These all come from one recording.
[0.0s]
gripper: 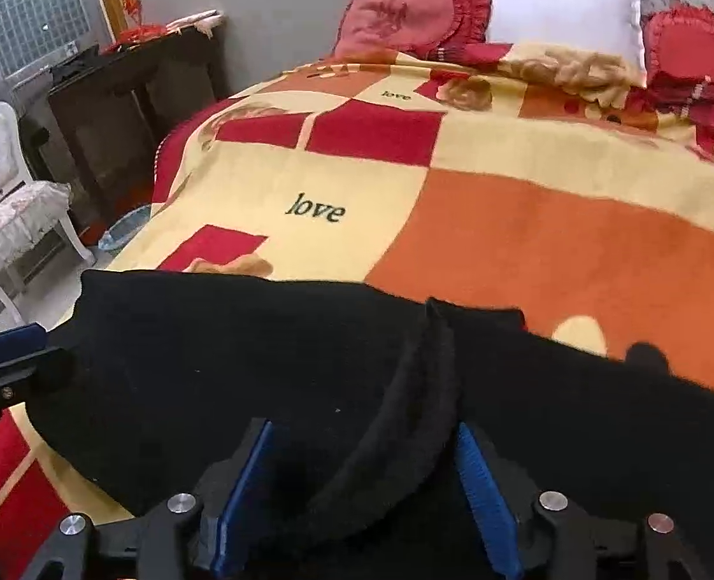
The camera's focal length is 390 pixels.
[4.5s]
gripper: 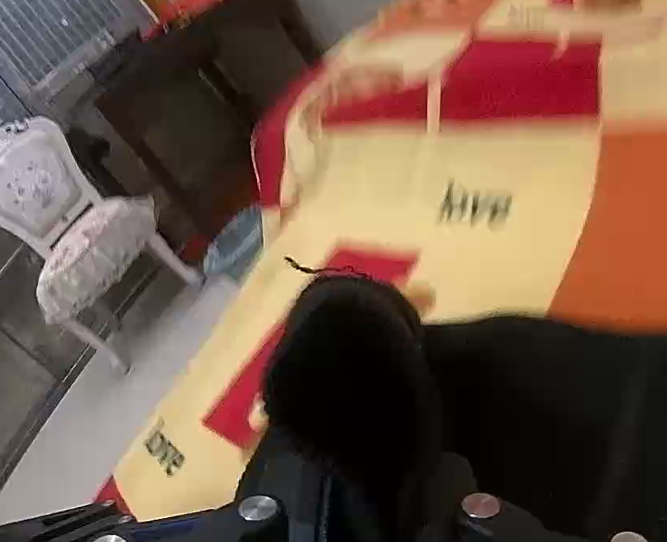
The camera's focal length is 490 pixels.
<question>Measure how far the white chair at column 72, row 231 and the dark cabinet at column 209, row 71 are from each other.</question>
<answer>approximately 117.7 centimeters</answer>
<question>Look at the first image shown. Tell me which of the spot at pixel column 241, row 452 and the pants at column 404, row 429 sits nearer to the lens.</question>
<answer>the spot at pixel column 241, row 452</answer>
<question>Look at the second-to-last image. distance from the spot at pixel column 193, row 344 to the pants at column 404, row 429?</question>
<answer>approximately 11.2 centimeters</answer>
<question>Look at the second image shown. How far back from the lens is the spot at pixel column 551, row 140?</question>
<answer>approximately 25.4 centimeters</answer>
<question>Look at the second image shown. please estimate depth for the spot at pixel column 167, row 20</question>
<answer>approximately 165.5 centimeters</answer>
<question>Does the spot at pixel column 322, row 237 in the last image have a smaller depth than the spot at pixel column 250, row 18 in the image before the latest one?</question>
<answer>yes</answer>
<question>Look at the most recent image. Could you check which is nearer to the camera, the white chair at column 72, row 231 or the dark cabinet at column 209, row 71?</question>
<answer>the white chair</answer>
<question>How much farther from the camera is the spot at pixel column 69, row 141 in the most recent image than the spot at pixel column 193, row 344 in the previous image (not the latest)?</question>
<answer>162.3 centimeters</answer>
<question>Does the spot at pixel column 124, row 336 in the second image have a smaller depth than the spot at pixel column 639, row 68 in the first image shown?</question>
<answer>no</answer>
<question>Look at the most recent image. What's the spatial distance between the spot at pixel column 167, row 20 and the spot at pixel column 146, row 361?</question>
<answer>approximately 130.7 centimeters</answer>
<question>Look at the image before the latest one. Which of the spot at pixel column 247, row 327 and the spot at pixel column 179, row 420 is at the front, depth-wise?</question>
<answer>the spot at pixel column 179, row 420</answer>
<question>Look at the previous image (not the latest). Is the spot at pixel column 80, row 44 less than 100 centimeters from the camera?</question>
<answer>no</answer>
